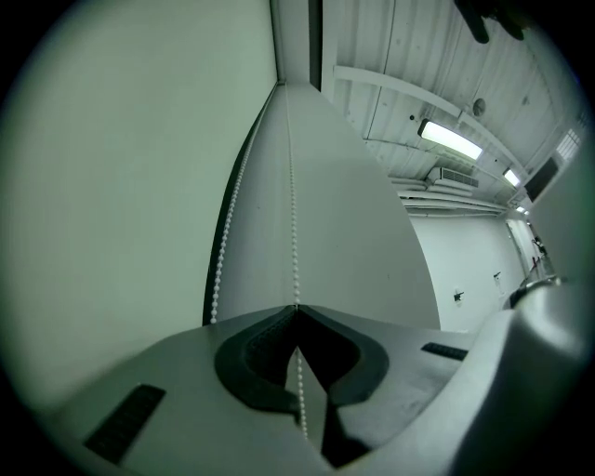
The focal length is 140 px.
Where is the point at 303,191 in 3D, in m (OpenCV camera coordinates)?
(0.008, -0.059, 0.175)

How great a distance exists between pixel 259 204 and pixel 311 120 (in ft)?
0.903

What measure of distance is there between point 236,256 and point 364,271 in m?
0.136

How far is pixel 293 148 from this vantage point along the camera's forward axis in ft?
0.725

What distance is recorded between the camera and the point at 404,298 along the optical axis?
12.4cm

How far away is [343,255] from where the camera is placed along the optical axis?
143 mm

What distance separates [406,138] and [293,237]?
6.421ft

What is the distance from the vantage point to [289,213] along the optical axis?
0.529 feet

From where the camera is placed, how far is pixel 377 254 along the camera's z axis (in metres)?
0.141

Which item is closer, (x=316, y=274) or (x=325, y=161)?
(x=316, y=274)

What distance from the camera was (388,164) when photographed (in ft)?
4.889

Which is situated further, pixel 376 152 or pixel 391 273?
pixel 376 152

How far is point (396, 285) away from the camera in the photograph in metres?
0.129

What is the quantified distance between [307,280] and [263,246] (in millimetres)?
57

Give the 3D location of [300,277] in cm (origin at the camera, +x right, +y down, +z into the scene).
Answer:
(0.3, 4.0, 13.7)

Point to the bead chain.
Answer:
[294,232]

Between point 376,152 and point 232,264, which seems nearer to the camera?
point 232,264

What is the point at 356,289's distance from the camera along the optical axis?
0.131m
